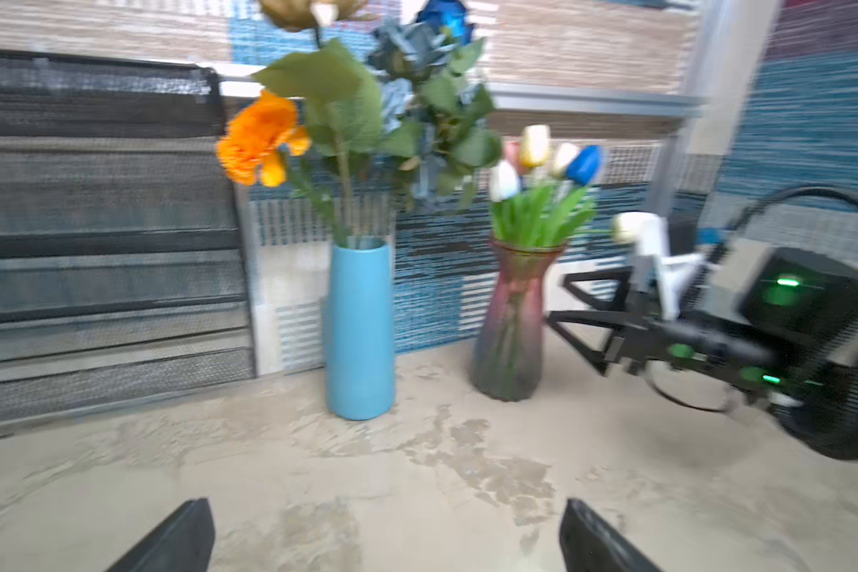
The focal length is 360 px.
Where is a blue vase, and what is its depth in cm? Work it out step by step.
Location: (357, 315)
Edge pixels: (356, 249), (361, 419)
Size in the image = √((361 - 356)² + (419 - 249)²) = 170 px
Physical size ≈ 21.0 cm
Depth = focal length · physical size / size in the image = 360 · 21.0 / 170 = 44.5 cm
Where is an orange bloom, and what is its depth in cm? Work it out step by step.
Location: (263, 126)
Edge pixels: (235, 181), (293, 103)
Size in the image = √((293 - 235)² + (181 - 103)²) = 97 px
Physical size ≈ 7.5 cm
Depth = focal length · physical size / size in the image = 360 · 7.5 / 97 = 27.8 cm
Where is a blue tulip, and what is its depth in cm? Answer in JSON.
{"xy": [583, 167], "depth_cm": 42.5}
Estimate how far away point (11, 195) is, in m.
0.397
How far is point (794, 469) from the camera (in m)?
0.426
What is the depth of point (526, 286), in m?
0.467
